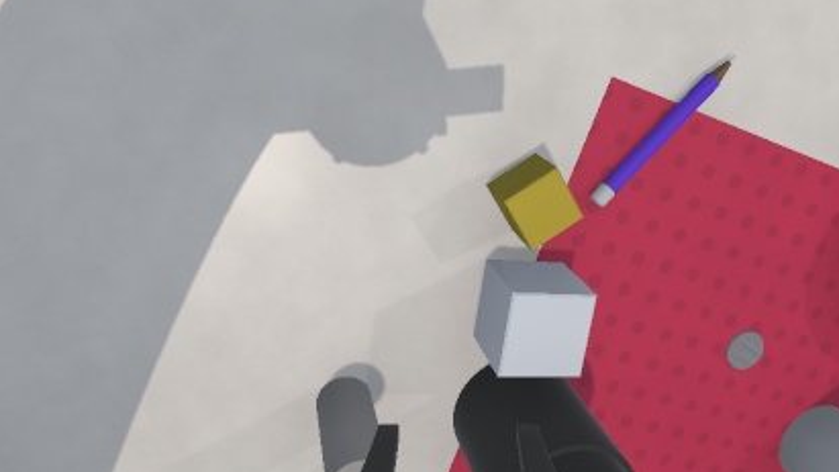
Reaching the cylinder means the fingers travel 5.1 centimeters left, 8.5 centimeters down and 13.3 centimeters forward.
In gripper coordinates, the offset from the fingertips to the pen is 10.5 centimeters right, 4.0 centimeters up and 20.5 centimeters forward.
In the photo, the coin is found to the right of the gripper.
The left-right offset of the cube located at (x=533, y=317) with respect to the end effector is 3.6 centimeters right.
